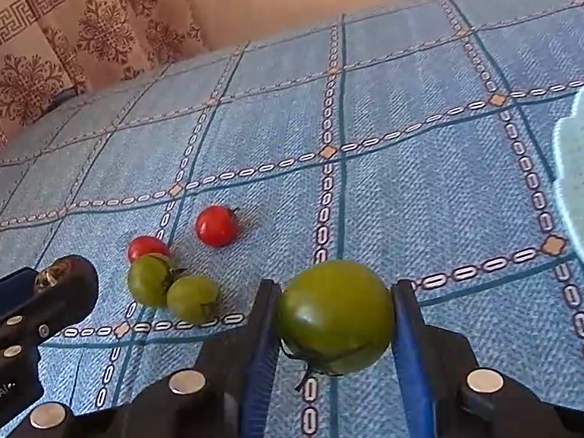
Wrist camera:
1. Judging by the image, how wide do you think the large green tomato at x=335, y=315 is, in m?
My estimate is 0.030 meters.
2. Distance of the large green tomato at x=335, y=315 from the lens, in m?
I'd say 0.106 meters.
